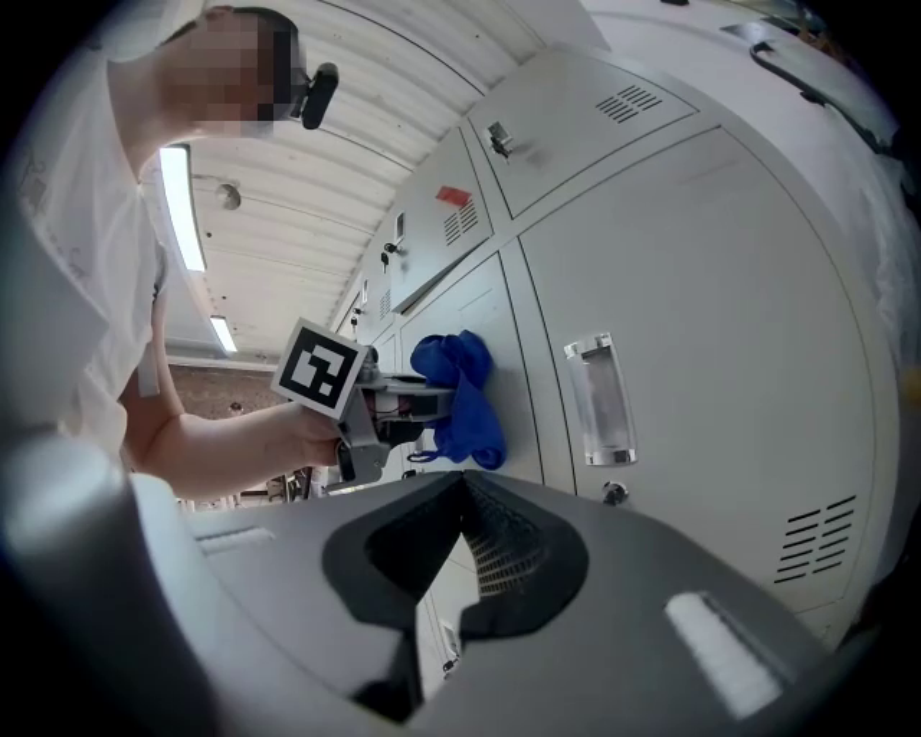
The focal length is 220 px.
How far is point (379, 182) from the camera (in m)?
1.334
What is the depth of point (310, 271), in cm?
207.9
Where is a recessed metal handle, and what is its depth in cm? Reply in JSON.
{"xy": [609, 438], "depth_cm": 15.0}
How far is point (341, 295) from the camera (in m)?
2.671
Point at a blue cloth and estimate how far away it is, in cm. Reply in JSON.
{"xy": [458, 362], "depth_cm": 22.6}
